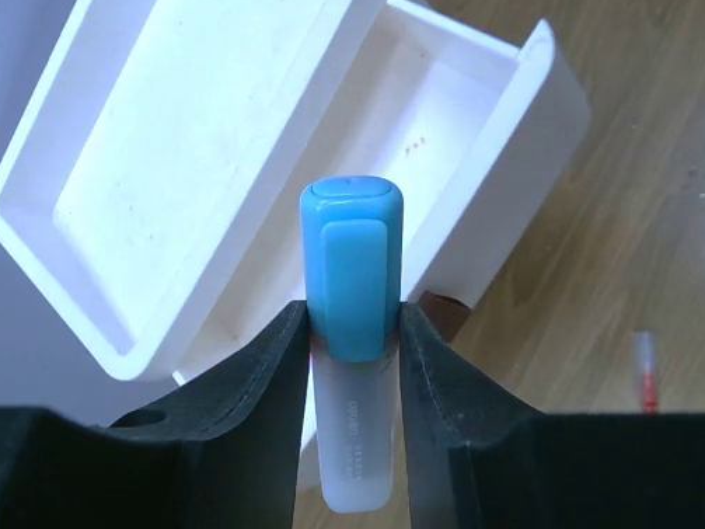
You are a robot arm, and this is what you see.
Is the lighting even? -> No, the trays are brightly lit while the gripper fingers are very dark.
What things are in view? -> A capped case held between two dark gripper fingers, two open trays or boxes, a small brown block, and a thin object with a red part on a wooden surface.
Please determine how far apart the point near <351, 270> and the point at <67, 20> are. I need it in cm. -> 36.6cm
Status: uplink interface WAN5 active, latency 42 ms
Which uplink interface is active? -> WAN5
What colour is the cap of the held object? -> The cap is bright blue.
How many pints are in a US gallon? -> Eight pints
